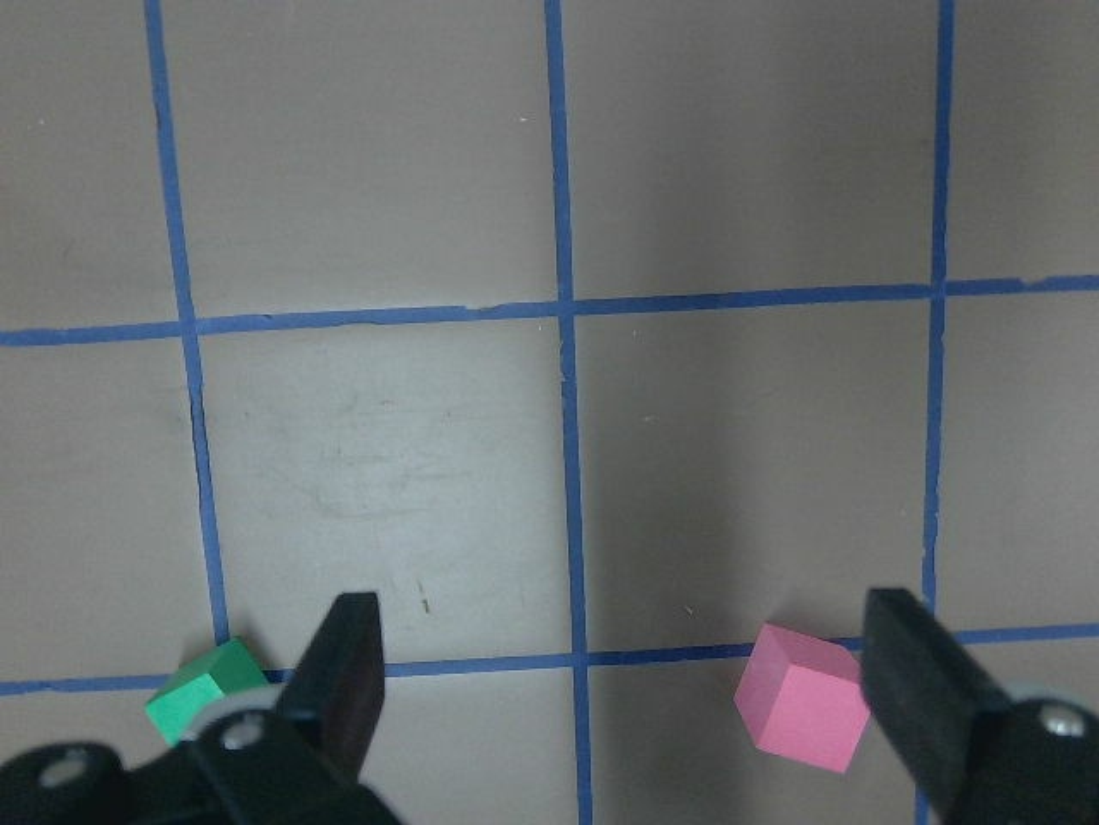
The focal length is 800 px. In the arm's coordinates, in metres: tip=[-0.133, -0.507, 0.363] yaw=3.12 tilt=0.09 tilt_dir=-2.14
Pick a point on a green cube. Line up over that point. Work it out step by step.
Green cube: pixel (227, 671)
Going straight down, the gripper lands at: (568, 396)
Error right in the picture ≈ -0.218 m
Error up in the picture ≈ -0.169 m
Picture right, in the arm's axes = (cos(yaw), sin(yaw)) = (cos(3.12), sin(3.12)) = (-1.000, 0.022)
Picture up, in the arm's axes = (-sin(yaw), cos(yaw)) = (-0.022, -1.000)
Move = error right × picture right + error up × picture up = -0.218 × (-1.000, 0.022) + (-0.169) × (-0.022, -1.000) = (0.222, 0.164) m
Target = tip + move = (-0.133, -0.507) + (0.222, 0.164) = (0.089, -0.343) m
Length of the move = √(0.222² + 0.164²) = 0.276 m
Lined up already (within 0.02 m)? 0.276 ≥ 0.02, so no
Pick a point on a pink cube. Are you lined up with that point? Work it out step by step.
Pink cube: pixel (802, 708)
Going straight down, the gripper lands at: (568, 396)
Error right in the picture ≈ 0.139 m
Error up in the picture ≈ -0.187 m
Picture right, in the arm's axes = (cos(yaw), sin(yaw)) = (cos(3.12), sin(3.12)) = (-1.000, 0.022)
Picture up, in the arm's axes = (-sin(yaw), cos(yaw)) = (-0.022, -1.000)
Move = error right × picture right + error up × picture up = 0.139 × (-1.000, 0.022) + (-0.187) × (-0.022, -1.000) = (-0.135, 0.190) m
Target = tip + move = (-0.133, -0.507) + (-0.135, 0.190) = (-0.268, -0.317) m
Length of the move = √((-0.135)² + 0.190²) = 0.233 m
Lined up (within 0.02 m)? 0.233 ≥ 0.02, so no
